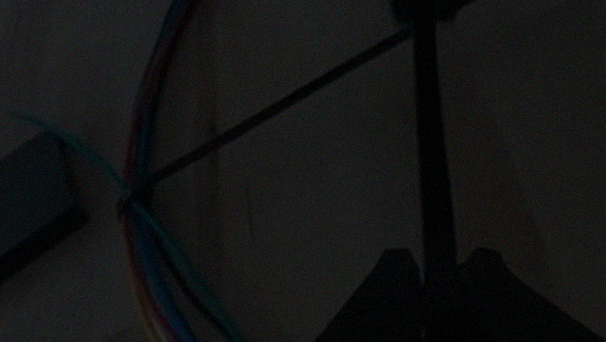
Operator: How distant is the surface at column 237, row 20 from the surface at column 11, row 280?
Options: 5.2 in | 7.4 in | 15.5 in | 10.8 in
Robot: 5.2 in
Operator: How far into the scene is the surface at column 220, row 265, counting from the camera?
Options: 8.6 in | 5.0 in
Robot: 8.6 in
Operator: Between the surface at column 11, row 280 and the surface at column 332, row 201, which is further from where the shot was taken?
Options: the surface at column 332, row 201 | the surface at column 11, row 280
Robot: the surface at column 11, row 280
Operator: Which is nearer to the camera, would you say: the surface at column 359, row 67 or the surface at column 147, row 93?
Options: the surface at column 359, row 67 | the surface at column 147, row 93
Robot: the surface at column 359, row 67
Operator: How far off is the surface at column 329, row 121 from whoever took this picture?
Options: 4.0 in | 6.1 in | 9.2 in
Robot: 9.2 in
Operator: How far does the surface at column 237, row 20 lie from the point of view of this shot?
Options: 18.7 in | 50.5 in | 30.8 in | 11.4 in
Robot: 11.4 in
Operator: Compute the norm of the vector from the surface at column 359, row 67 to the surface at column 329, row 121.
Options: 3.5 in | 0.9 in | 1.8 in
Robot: 0.9 in
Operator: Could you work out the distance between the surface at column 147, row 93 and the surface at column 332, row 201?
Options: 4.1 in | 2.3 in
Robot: 4.1 in
